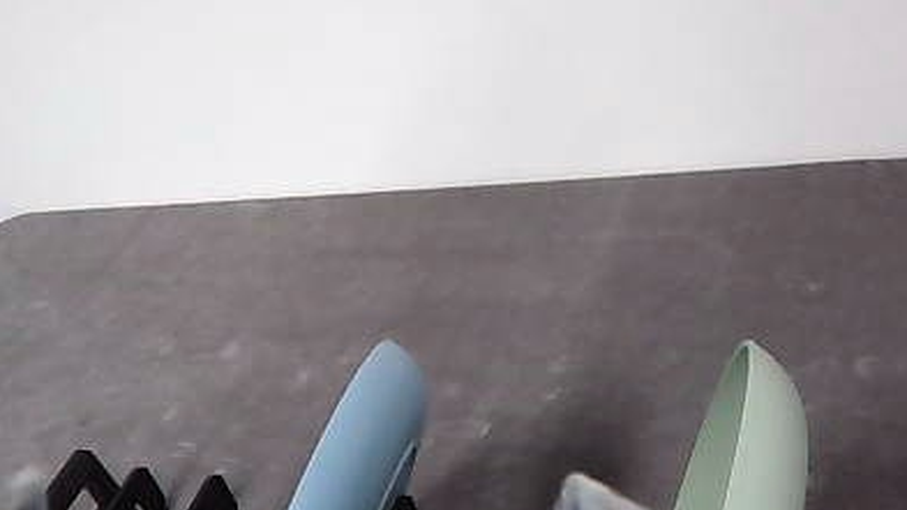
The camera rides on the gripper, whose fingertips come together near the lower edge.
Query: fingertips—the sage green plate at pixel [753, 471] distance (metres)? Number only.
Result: 0.229
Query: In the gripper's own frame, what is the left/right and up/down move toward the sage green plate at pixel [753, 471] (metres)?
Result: right: 0.136 / down: 0.089
